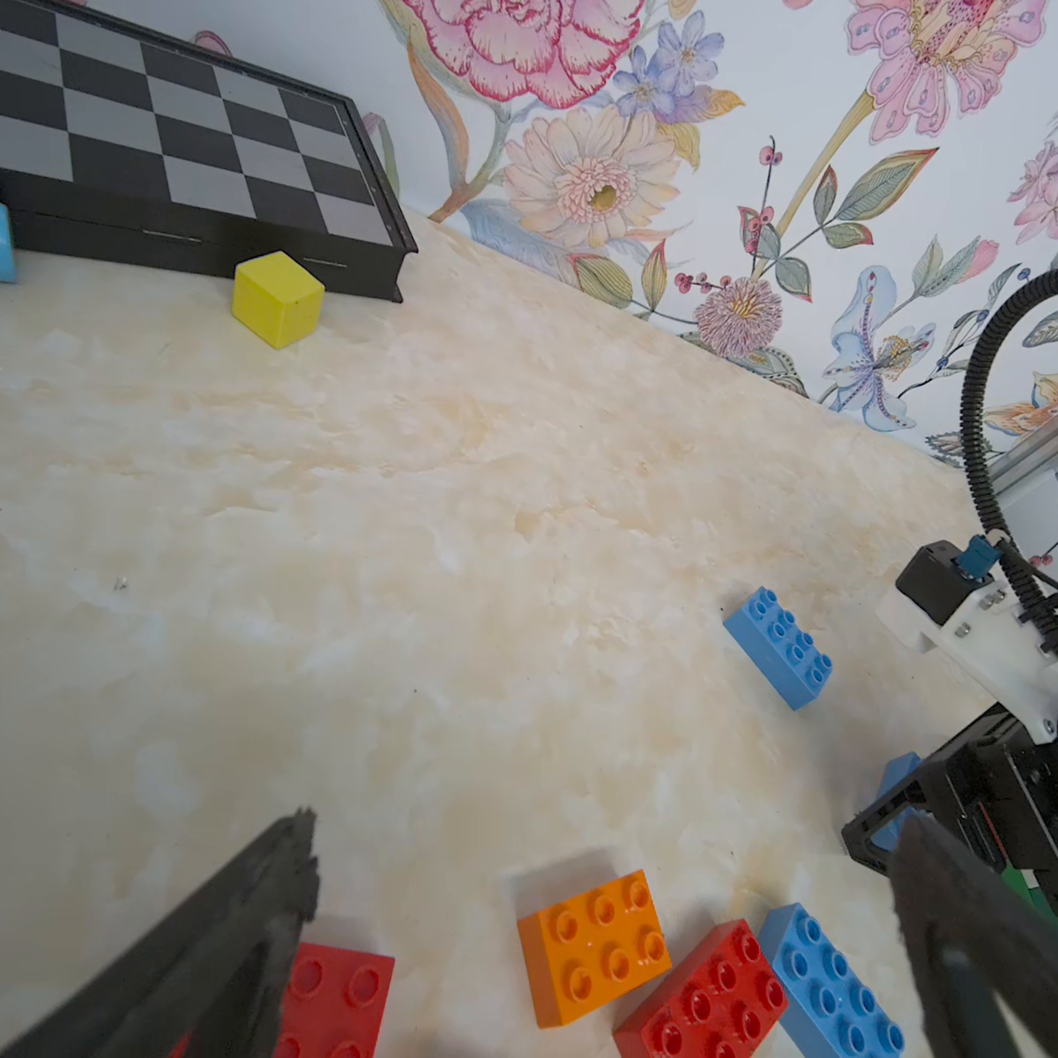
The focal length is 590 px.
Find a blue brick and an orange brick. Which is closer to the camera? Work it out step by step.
Blue brick: pixel (763, 629), depth ≈ 35.2 cm
Orange brick: pixel (592, 942), depth ≈ 20.7 cm
Compare the depths: 20.7 < 35.2
Closer: orange brick
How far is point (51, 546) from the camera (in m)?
0.21
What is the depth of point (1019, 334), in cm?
63.9
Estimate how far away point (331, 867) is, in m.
0.20
